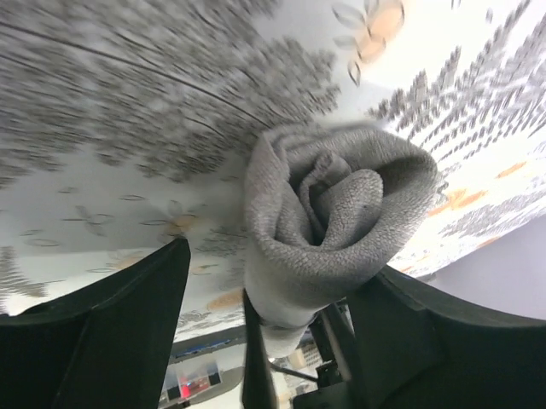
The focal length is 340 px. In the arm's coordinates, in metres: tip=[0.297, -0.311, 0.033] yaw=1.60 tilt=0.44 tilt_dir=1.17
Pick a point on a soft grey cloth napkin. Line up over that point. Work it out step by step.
Soft grey cloth napkin: at (336, 199)
Where the gripper would land: (251, 220)
Gap right in the picture ≈ 0.021 m
Gap up in the picture ≈ 0.045 m
Picture right, in the arm's axes = (cos(yaw), sin(yaw)) = (cos(1.60), sin(1.60)) = (-0.029, 1.000)
Picture up, in the arm's axes = (-sin(yaw), cos(yaw)) = (-1.000, -0.029)
Move = gap right · picture right + gap up · picture up = 0.021 · (-0.029, 1.000) + 0.045 · (-1.000, -0.029) = (-0.046, 0.020) m
Target = tip + move = (0.297, -0.311) + (-0.046, 0.020) = (0.251, -0.291) m
Distance to move = √((-0.046)² + 0.020²) = 0.050 m
Already lined up (within 0.02 m)? 0.050 ≥ 0.02, so no
